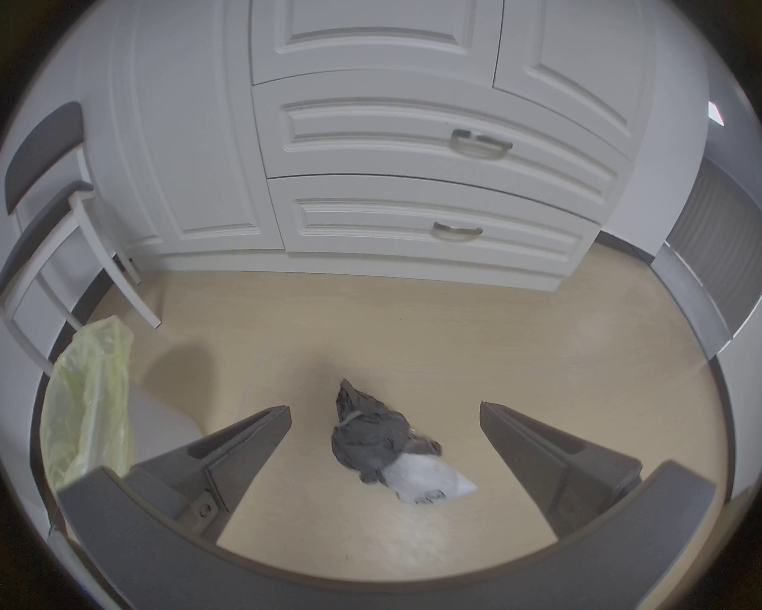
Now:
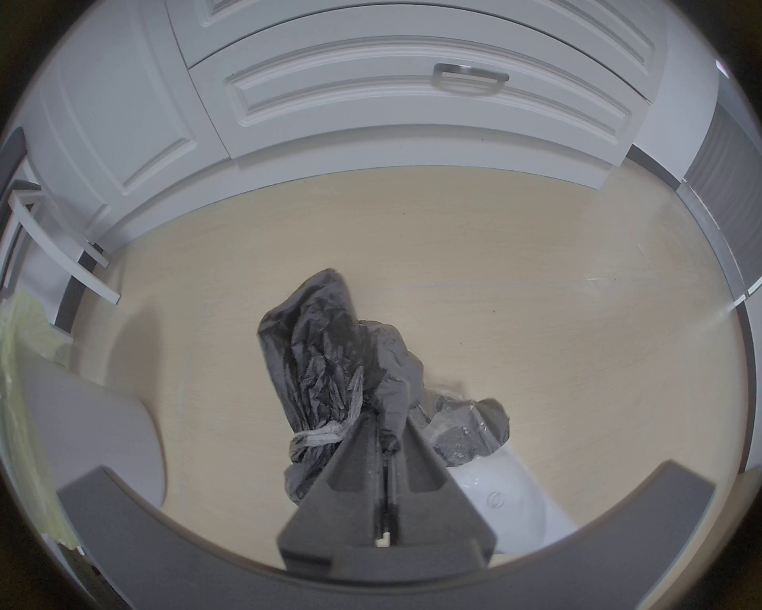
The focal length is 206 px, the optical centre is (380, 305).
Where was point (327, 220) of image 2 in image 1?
[350, 317]
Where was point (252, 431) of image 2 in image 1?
[294, 445]
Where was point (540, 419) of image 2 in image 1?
[465, 455]
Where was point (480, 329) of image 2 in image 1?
[434, 400]
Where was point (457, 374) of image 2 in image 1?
[417, 423]
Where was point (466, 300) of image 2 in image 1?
[428, 383]
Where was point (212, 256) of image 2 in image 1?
[263, 321]
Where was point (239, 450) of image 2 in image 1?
[283, 457]
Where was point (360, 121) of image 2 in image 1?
[381, 251]
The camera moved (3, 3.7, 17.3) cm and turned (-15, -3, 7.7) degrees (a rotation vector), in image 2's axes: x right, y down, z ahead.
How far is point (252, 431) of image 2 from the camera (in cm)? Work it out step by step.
Same point in image 1: (294, 445)
Lens distortion: too large to triangulate
Depth ≈ 16.4 cm
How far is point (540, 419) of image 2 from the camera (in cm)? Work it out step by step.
Same point in image 1: (465, 455)
Lens distortion: too large to triangulate
Depth ≈ 14.8 cm
